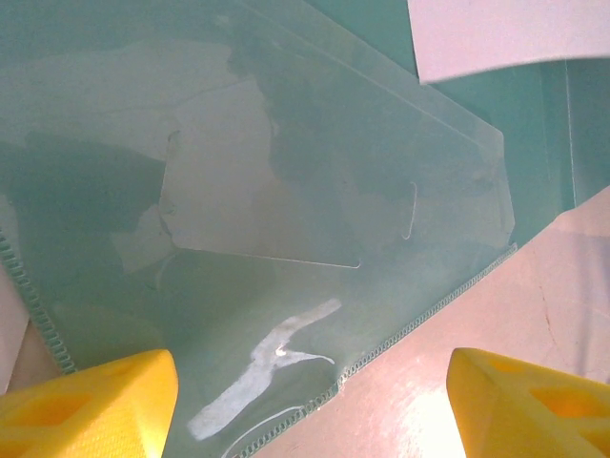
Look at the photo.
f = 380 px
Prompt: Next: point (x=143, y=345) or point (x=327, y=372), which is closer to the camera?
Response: Point (x=143, y=345).

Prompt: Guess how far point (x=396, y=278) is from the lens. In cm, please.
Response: 15.3 cm.

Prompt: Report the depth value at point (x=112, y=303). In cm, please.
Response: 9.6 cm.

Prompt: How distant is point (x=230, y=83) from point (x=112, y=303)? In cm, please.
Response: 6.7 cm.

